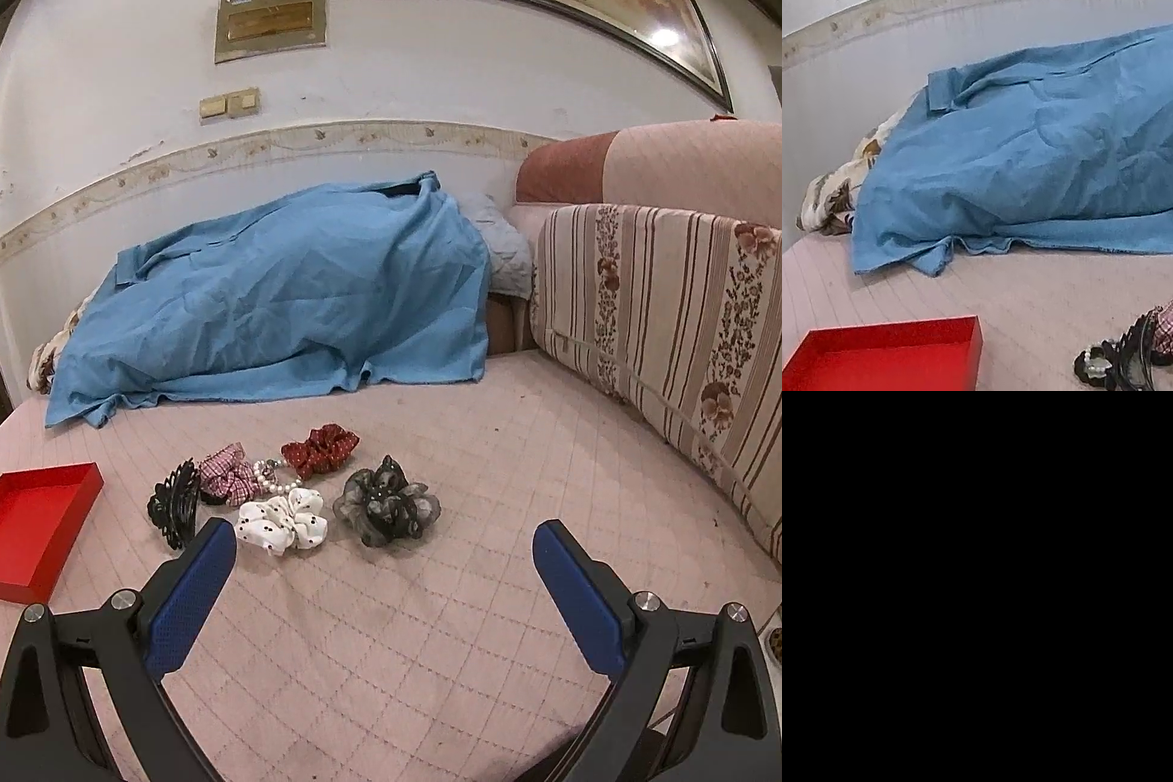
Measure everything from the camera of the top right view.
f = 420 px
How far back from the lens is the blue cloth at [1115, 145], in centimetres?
65.9 centimetres
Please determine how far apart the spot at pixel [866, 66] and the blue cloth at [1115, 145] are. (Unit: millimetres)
756 millimetres
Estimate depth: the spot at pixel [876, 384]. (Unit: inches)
16.5 inches
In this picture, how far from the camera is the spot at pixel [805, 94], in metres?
1.168 metres
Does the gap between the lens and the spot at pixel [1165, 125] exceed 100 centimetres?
no
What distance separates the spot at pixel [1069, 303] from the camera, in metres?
0.513 metres
